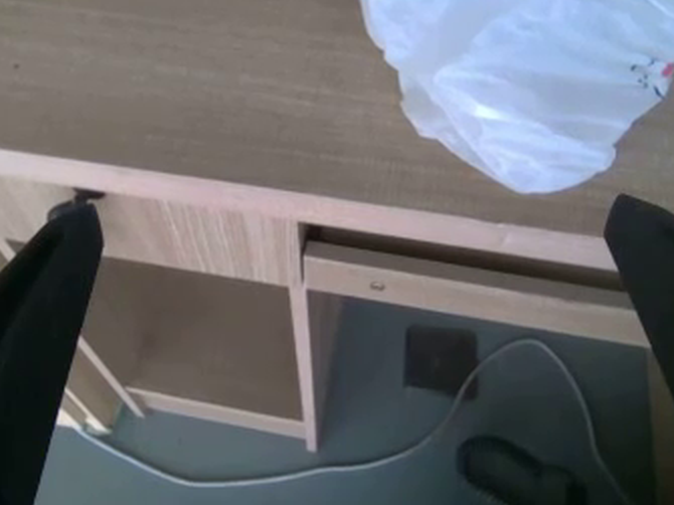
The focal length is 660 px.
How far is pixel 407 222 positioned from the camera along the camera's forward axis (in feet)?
1.18

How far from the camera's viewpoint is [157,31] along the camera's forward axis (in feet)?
1.38

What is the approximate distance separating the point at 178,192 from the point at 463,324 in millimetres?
757

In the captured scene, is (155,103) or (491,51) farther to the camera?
(155,103)

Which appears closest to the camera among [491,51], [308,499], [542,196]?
[491,51]

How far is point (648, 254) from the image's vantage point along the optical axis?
4.70 inches

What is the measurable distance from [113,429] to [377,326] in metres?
0.43

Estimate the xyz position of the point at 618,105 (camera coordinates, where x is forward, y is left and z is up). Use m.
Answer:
(0.341, -0.142, 0.074)

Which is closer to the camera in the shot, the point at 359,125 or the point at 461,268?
the point at 359,125

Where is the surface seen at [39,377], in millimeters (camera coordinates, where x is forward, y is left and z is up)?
(98, 46, -19)

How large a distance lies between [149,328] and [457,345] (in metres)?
0.47

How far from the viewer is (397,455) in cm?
93.5

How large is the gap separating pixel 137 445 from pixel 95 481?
0.07 m

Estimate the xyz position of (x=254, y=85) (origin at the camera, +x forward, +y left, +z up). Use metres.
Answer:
(0.396, 0.051, 0.102)

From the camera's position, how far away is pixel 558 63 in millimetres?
326

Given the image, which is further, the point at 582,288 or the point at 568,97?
the point at 582,288

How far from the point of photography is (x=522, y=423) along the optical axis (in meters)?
0.96

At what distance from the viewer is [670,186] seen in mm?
373

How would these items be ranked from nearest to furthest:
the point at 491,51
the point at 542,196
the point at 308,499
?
the point at 491,51 < the point at 542,196 < the point at 308,499

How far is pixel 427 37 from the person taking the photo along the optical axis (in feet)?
1.09

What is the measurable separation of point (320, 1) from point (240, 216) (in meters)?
0.16

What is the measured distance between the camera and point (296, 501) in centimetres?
90.1

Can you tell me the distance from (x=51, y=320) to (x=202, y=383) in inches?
31.73
